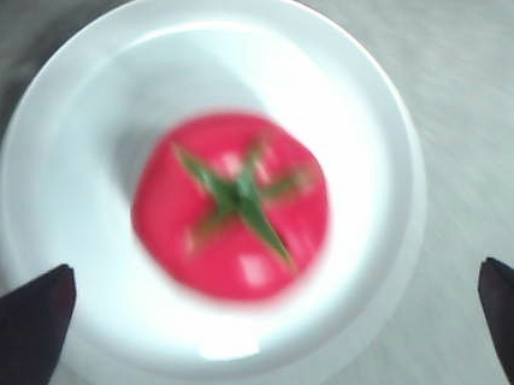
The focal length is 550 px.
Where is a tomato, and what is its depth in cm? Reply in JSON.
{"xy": [231, 209], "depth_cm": 20.8}
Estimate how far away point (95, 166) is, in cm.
24.4
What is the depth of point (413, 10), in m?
0.279
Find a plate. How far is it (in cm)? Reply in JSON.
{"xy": [181, 53], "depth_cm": 25.0}
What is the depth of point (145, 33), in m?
0.242
